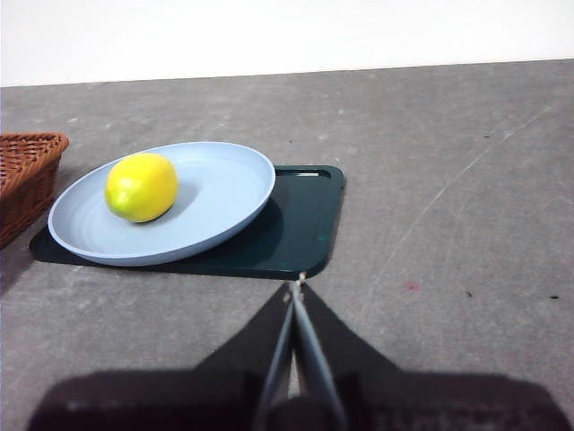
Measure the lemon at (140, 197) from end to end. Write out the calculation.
Physical size ≈ 6.3 cm
Edge pixels: (140, 153), (140, 223)
Size in the image = 223 - 153 = 70 px
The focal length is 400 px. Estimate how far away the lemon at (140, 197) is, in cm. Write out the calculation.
Distance = focal length × physical size / size in the image = 400 × 6.3 / 70 = 36.0 cm
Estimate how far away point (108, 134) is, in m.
0.58
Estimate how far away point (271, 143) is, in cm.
50.2
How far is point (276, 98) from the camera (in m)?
0.63
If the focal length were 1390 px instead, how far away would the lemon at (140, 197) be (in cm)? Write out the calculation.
Distance = focal length × physical size / size in the image = 1390 × 6.3 / 70 = 125.1 cm
